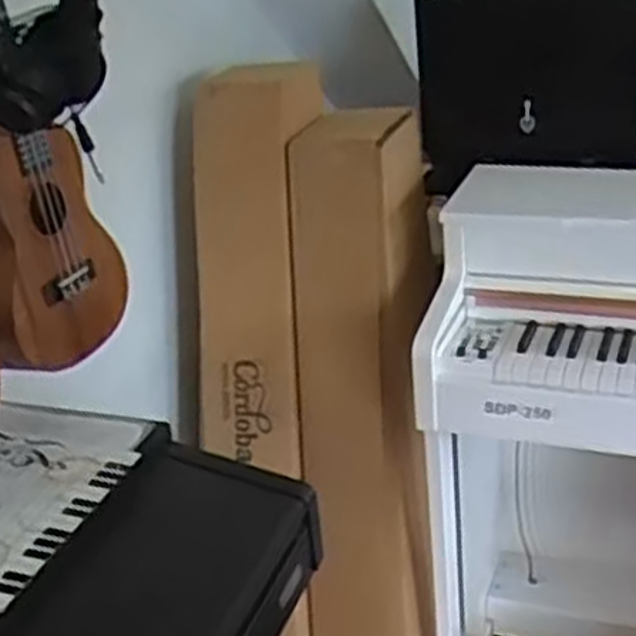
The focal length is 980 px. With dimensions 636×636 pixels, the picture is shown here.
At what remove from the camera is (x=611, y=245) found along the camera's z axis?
1.361 m

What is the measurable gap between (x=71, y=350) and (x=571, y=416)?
0.639m

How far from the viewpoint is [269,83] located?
1.502m

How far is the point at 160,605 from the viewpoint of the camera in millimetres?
988

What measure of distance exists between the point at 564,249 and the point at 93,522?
0.746m

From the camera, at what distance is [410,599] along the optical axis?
1632 millimetres

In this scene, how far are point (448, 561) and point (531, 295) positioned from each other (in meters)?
0.504

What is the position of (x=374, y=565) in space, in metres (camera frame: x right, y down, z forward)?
(0.094, 0.411, 1.615)

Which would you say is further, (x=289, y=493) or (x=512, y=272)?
(x=512, y=272)

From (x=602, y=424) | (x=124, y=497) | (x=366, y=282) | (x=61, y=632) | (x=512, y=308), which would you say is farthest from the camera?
(x=366, y=282)

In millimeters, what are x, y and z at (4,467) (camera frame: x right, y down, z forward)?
(-336, 162, 1086)

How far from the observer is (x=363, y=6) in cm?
187.9

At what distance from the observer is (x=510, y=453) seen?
1.651 metres

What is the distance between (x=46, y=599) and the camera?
0.940 m

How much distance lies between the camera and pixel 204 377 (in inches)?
62.75

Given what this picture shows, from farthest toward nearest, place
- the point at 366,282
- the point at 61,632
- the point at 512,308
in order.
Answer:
1. the point at 366,282
2. the point at 512,308
3. the point at 61,632

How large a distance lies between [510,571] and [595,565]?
0.162 meters

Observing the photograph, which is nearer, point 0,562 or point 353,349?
point 0,562

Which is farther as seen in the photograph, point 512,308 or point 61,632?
point 512,308

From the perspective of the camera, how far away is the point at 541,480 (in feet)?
5.534

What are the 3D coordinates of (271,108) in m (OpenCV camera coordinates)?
(-0.069, -0.313, 1.508)

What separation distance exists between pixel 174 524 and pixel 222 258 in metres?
0.607

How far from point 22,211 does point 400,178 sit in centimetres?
62.6
